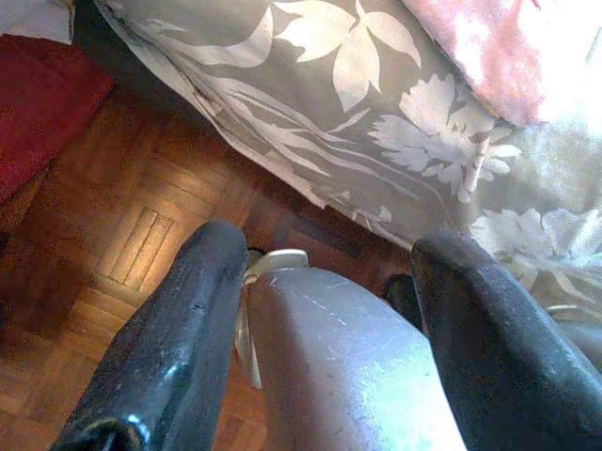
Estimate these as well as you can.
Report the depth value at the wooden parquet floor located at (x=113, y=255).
About 60.3 cm.
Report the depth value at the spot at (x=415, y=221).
About 40.2 cm.
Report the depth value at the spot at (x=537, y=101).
About 20.9 cm.
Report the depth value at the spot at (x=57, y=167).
About 58.3 cm.
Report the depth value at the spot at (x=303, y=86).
About 25.4 cm.
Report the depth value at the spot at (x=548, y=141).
About 24.1 cm.
